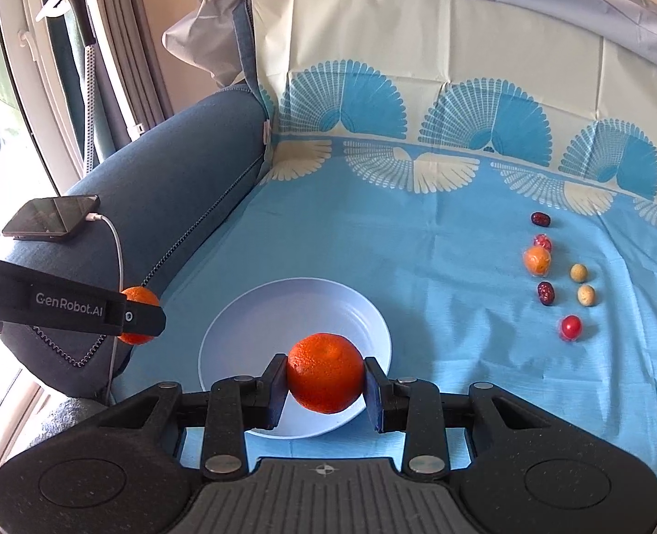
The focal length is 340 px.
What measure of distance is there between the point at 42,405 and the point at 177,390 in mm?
1158

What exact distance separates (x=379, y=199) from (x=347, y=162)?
142mm

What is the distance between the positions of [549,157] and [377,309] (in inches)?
20.21

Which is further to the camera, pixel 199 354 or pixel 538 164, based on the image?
pixel 538 164

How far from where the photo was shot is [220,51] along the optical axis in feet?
2.137

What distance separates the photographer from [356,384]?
0.124 meters

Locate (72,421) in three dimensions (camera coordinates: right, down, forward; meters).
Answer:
(-0.258, 0.152, 0.250)

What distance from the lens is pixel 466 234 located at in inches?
18.82

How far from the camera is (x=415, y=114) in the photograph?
0.610 m

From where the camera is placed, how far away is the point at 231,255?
1.563 ft

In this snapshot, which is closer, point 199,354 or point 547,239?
point 199,354

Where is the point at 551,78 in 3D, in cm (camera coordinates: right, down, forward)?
(42.0, -36.3, 48.1)

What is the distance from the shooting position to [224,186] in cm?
56.5

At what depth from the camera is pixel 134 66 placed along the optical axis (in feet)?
2.550

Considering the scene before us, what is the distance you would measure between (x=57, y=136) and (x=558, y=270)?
1.339 metres

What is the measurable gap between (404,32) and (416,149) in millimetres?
239

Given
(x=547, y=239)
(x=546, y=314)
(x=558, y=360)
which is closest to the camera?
(x=558, y=360)

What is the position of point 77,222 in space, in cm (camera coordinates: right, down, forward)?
(-28.5, -5.5, 31.5)

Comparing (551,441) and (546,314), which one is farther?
(546,314)

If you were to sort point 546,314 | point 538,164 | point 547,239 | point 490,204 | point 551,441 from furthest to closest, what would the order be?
point 538,164, point 490,204, point 547,239, point 546,314, point 551,441

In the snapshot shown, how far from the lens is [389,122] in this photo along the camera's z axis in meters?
0.634

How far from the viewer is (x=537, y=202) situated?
516mm

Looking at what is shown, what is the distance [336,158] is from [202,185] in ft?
0.934
